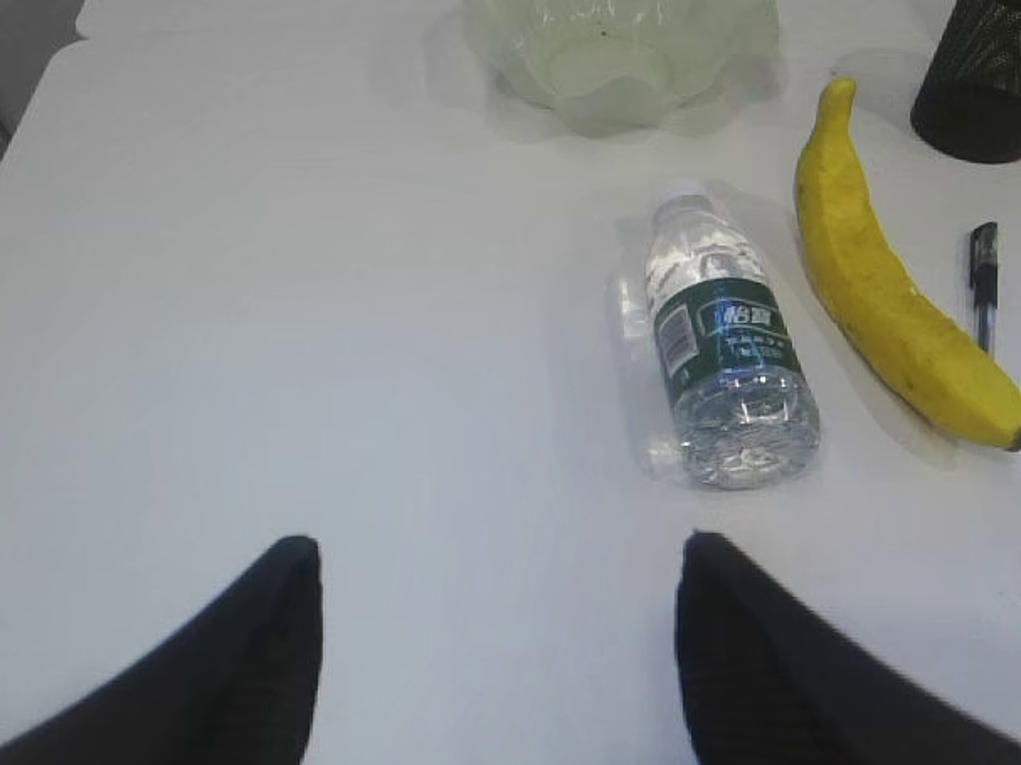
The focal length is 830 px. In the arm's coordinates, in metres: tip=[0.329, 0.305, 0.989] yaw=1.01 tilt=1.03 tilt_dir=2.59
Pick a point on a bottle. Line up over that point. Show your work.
Bottle: pixel (745, 416)
Going straight down, the gripper lands: below the picture
Error right in the picture ≈ 0.104 m
Error up in the picture ≈ 0.152 m
Picture right, in the arm's axes = (cos(yaw), sin(yaw)) = (cos(1.01), sin(1.01)) = (0.532, 0.847)
Picture up, in the arm's axes = (-sin(yaw), cos(yaw)) = (-0.847, 0.532)
Move = error right × picture right + error up × picture up = 0.104 × (0.532, 0.847) + 0.152 × (-0.847, 0.532) = (-0.073, 0.169) m
Target = tip + move = (0.329, 0.305) + (-0.073, 0.169) = (0.256, 0.474) m
Length of the move = √((-0.073)² + 0.169²) = 0.184 m
Already lined up (within 0.02 m)? 0.184 ≥ 0.02, so no
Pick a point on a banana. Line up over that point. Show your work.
Banana: pixel (910, 343)
Going straight down, the gripper lands: below the picture
Error right in the picture ≈ 0.194 m
Error up in the picture ≈ 0.204 m
Picture right, in the arm's axes = (cos(yaw), sin(yaw)) = (cos(1.01), sin(1.01)) = (0.532, 0.847)
Picture up, in the arm's axes = (-sin(yaw), cos(yaw)) = (-0.847, 0.532)
Move = error right × picture right + error up × picture up = 0.194 × (0.532, 0.847) + 0.204 × (-0.847, 0.532) = (-0.070, 0.273) m
Target = tip + move = (0.329, 0.305) + (-0.070, 0.273) = (0.259, 0.578) m
Length of the move = √((-0.070)² + 0.273²) = 0.282 m
Already lined up (within 0.02 m)? 0.282 ≥ 0.02, so no
